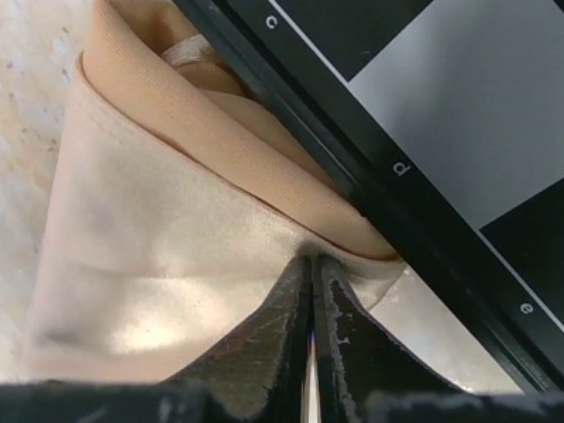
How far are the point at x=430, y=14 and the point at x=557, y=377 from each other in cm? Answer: ~7.4 cm
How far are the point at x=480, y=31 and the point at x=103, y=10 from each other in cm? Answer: ~9.1 cm
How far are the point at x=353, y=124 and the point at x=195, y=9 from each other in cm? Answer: ~3.7 cm
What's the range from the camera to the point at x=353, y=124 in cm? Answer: ~11.1 cm
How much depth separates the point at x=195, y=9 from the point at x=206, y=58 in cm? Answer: ~2.1 cm
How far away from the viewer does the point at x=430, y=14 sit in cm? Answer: ~9.4 cm
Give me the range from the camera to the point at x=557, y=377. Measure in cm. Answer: ~11.6 cm
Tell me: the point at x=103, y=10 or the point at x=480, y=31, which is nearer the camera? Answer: the point at x=480, y=31
